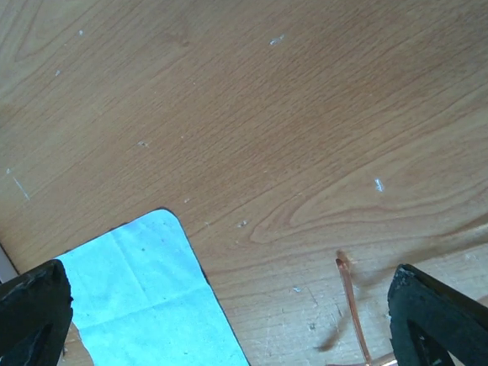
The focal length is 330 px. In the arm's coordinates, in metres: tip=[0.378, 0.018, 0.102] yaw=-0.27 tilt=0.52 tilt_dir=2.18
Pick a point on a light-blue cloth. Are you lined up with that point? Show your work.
Light-blue cloth: at (146, 309)
Going straight down, the gripper lands at: (299, 198)
Gap right in the picture ≈ -0.107 m
Gap up in the picture ≈ -0.094 m
Picture right, in the arm's axes = (cos(yaw), sin(yaw)) = (cos(-0.27), sin(-0.27)) = (0.964, -0.267)
Picture up, in the arm's axes = (-sin(yaw), cos(yaw)) = (0.267, 0.964)
Move = gap right × picture right + gap up × picture up = -0.107 × (0.964, -0.267) + (-0.094) × (0.267, 0.964) = (-0.128, -0.062) m
Goal = tip + move = (0.378, 0.018) + (-0.128, -0.062) = (0.250, -0.044) m
Length of the move = √((-0.128)² + (-0.062)²) = 0.142 m
Lined up (within 0.02 m)? 0.142 ≥ 0.02, so no
